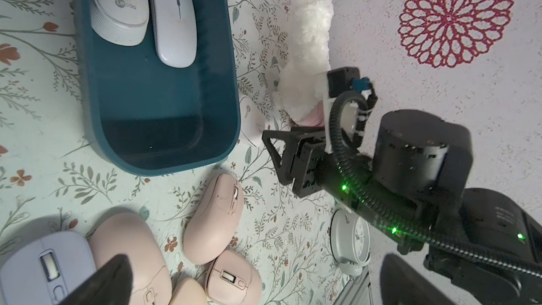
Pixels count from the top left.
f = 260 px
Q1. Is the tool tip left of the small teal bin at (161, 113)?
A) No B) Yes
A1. A)

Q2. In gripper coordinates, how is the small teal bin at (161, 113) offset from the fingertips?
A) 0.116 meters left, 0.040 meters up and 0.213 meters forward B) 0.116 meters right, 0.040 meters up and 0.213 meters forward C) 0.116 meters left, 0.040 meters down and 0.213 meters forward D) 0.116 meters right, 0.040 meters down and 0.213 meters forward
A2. C)

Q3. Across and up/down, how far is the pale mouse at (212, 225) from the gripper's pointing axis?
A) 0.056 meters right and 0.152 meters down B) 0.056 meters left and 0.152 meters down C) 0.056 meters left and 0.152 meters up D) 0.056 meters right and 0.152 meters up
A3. B)

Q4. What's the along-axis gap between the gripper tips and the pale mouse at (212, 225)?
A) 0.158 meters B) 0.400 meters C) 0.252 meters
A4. A)

